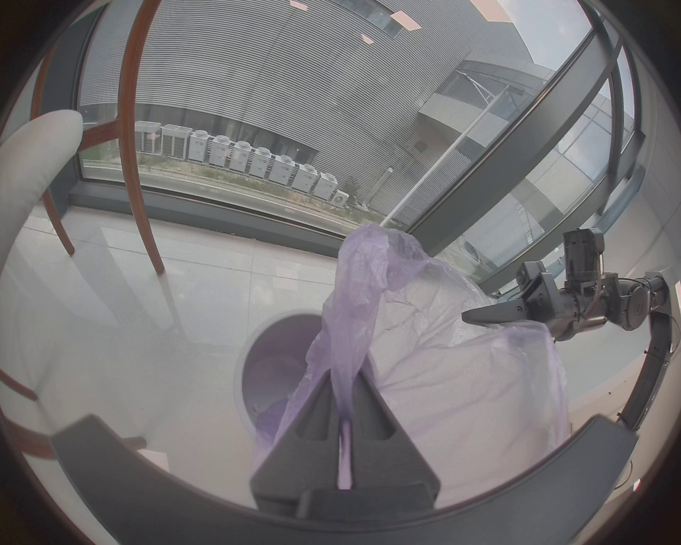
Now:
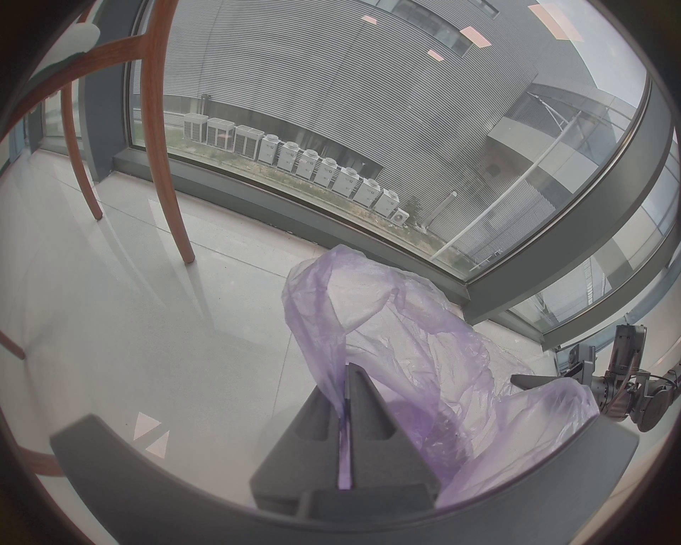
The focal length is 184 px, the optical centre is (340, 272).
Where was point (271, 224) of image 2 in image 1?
[218, 229]
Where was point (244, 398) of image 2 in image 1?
[225, 359]
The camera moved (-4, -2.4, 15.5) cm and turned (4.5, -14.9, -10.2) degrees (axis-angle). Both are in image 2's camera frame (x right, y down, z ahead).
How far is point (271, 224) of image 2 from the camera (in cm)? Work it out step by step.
Match in image 1: (218, 229)
Lens distortion: too large to triangulate
Depth ~ 46.6 cm
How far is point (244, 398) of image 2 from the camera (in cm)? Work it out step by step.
Match in image 1: (225, 359)
Lens distortion: too large to triangulate
Depth ~ 25.3 cm
